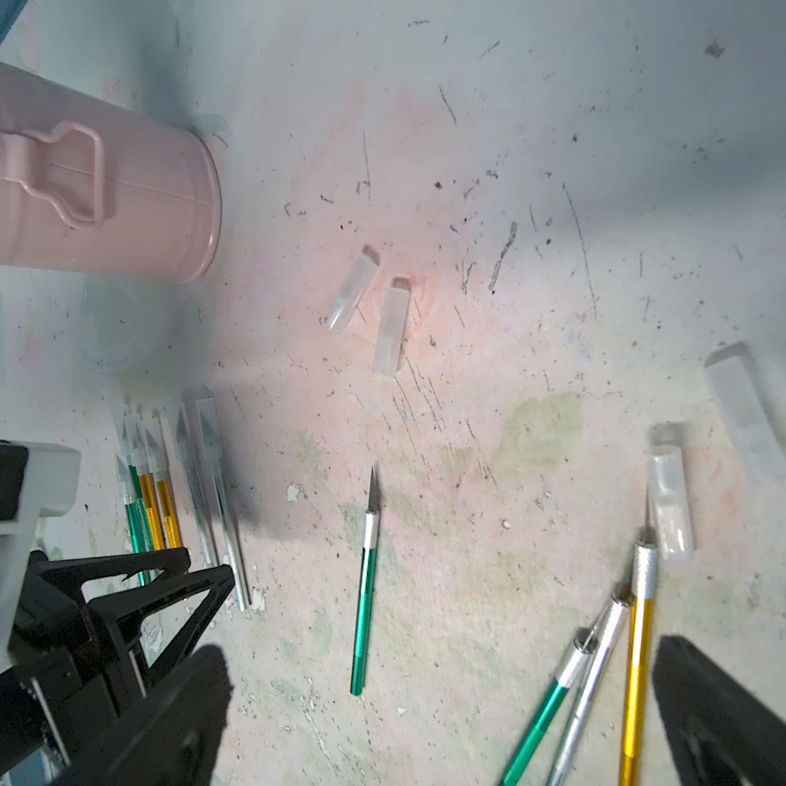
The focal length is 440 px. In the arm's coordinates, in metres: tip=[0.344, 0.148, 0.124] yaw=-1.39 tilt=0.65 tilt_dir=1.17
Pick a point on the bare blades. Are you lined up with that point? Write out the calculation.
Bare blades: at (647, 522)
Going straight down, the gripper lands at: (576, 504)
Offset right in the picture: about 0.028 m
Offset up in the picture: about -0.002 m
Picture right, in the arm's axes = (cos(yaw), sin(yaw)) = (cos(-1.39), sin(-1.39)) = (0.180, -0.984)
Picture up, in the arm's axes = (-sin(yaw), cos(yaw)) = (0.984, 0.180)
Move = offset right * picture right + offset up * picture up = 0.028 * (0.180, -0.984) + (-0.002) * (0.984, 0.180) = (0.003, -0.028) m
Goal = tip + move = (0.344, 0.148) + (0.003, -0.028) = (0.347, 0.120) m
Length of the move = sqrt(0.003^2 + (-0.028)^2) = 0.028 m
Lined up (within 0.02 m)? 0.028 >= 0.02, so no
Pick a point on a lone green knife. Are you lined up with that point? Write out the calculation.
Lone green knife: at (364, 598)
Going straight down, the gripper lands at: (576, 504)
Offset right in the picture: about -0.115 m
Offset up in the picture: about -0.073 m
Picture right, in the arm's axes = (cos(yaw), sin(yaw)) = (cos(-1.39), sin(-1.39)) = (0.180, -0.984)
Picture up, in the arm's axes = (-sin(yaw), cos(yaw)) = (0.984, 0.180)
Move = offset right * picture right + offset up * picture up = -0.115 * (0.180, -0.984) + (-0.073) * (0.984, 0.180) = (-0.093, 0.100) m
Goal = tip + move = (0.344, 0.148) + (-0.093, 0.100) = (0.251, 0.248) m
Length of the move = sqrt((-0.093)^2 + 0.100^2) = 0.137 m
Lined up (within 0.02 m)? 0.137 >= 0.02, so no
